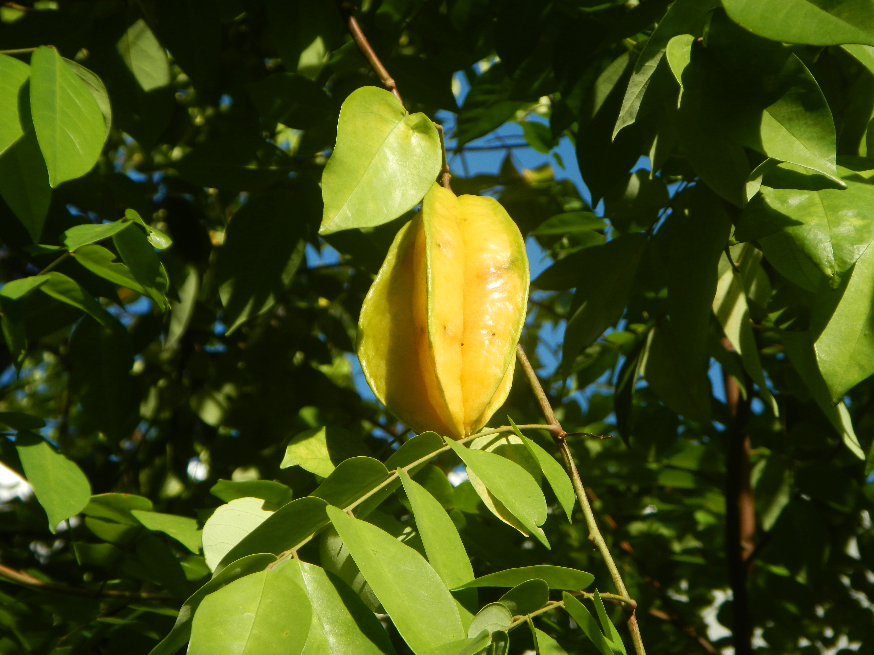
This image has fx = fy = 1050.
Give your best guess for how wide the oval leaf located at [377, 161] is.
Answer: Best guess: 3.6cm.
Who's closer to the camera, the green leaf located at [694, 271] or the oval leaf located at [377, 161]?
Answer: Closer: the oval leaf
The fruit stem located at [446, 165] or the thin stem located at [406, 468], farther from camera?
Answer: The more distant is the fruit stem.
